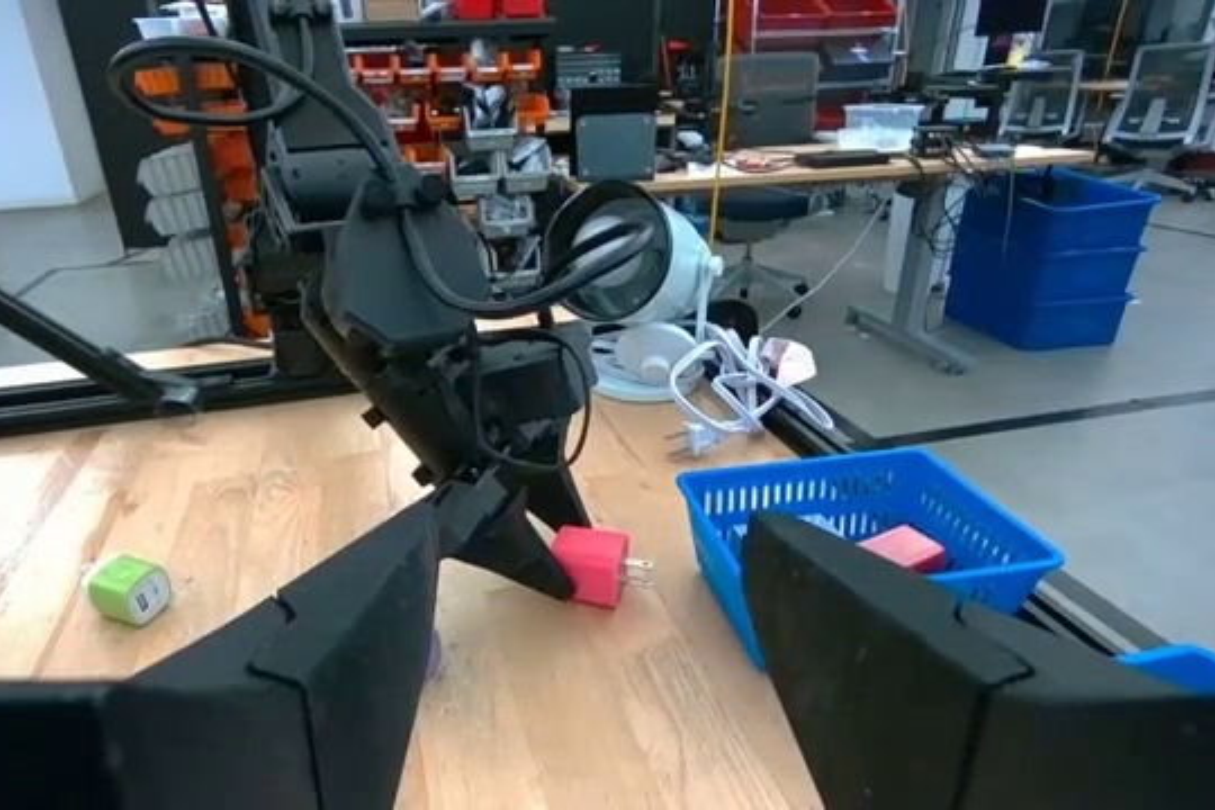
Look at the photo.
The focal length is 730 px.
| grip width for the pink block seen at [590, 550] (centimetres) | 3 |
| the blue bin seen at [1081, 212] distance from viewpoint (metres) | 2.55 |
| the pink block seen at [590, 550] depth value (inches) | 16 |
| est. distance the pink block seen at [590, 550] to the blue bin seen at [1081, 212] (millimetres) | 3003 |
